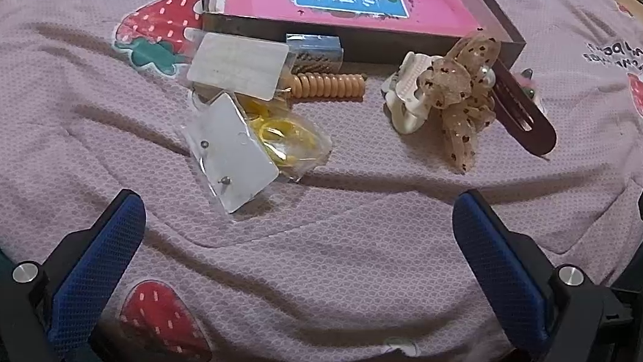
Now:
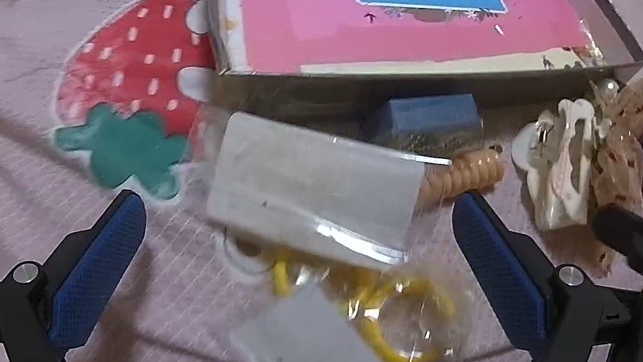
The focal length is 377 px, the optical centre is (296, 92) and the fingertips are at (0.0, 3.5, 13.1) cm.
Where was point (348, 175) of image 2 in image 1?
[256, 54]
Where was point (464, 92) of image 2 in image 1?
[335, 35]
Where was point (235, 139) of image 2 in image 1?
[206, 43]
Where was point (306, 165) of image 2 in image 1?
[237, 51]
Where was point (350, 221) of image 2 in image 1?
[254, 75]
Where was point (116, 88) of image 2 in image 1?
[149, 31]
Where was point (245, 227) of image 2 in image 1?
[203, 82]
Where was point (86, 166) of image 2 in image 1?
[129, 56]
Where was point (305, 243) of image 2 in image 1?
[231, 88]
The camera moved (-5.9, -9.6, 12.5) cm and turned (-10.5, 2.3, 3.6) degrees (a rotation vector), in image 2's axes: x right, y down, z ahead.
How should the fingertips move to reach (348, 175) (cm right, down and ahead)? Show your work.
In image 1: (256, 54)
Lens distortion: small
Without the rotation = (256, 54) rotated by (10.5, -2.3, -3.6) degrees = (234, -15)
Shift in y = -15 − 175 = -190 px
Pixels from centre = -15 − 92 = -107 px
Depth = (focal length × move down − pixels from centre × move ahead) ÷ shift = (377 × (-9.6) − (-107) × 12.5) ÷ (-190) = (-3619.2 − (-1337.5)) ÷ (-190) = -2281.7 ÷ (-190) = 12.0 cm
Right of the camera = (x − centre x) × depth ÷ focal length = (348 − 296) × 12.0 ÷ 377 = 1.7 cm
Down from the camera = (y − centre y) × depth ÷ focal length = (175 − 92) × 12.0 ÷ 377 = 2.6 cm
Offset = (right, down, depth) − fingertips = (1.7, 2.6, 12.0) − (0.0, 3.5, 13.1) = (1.7, -0.9, -1.1) cm
Between the fingers? maybe
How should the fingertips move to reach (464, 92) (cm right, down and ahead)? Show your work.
In image 1: (335, 35)
Lens distortion: too large to triangulate
Depth ≈ 15.8 cm
Right of the camera ≈ 7.6 cm
Down from the camera ≈ 0.0 cm
Offset = (right, down, depth) − fingertips = (7.6, 0.0, 15.8) − (0.0, 3.5, 13.1) = (7.6, -3.5, 2.7) cm
Between the fingers? no
